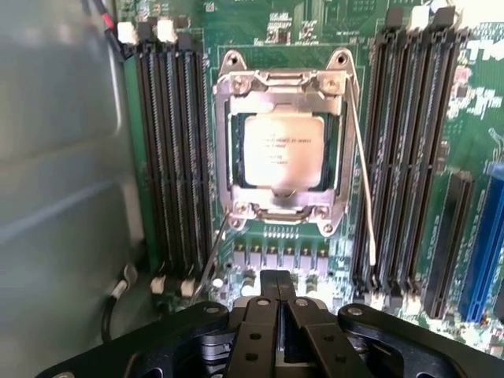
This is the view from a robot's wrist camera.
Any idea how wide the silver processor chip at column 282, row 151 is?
4.3 cm.

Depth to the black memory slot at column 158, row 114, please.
17.8 cm.

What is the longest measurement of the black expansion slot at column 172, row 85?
13.8 cm.

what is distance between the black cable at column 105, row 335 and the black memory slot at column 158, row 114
12.8 cm.

